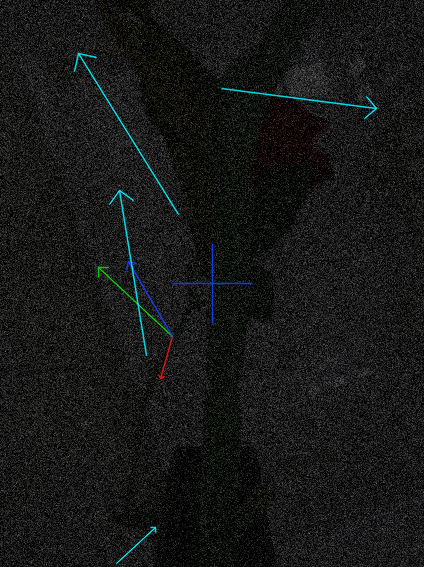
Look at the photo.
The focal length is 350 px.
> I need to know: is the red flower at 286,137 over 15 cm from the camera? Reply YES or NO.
YES
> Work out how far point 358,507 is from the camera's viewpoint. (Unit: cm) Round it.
19
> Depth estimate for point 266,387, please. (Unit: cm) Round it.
29
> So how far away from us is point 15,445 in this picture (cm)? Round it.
29
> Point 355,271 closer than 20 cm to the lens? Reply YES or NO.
NO
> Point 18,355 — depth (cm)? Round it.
28
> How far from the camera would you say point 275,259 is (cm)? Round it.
28
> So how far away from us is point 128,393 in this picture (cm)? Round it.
29
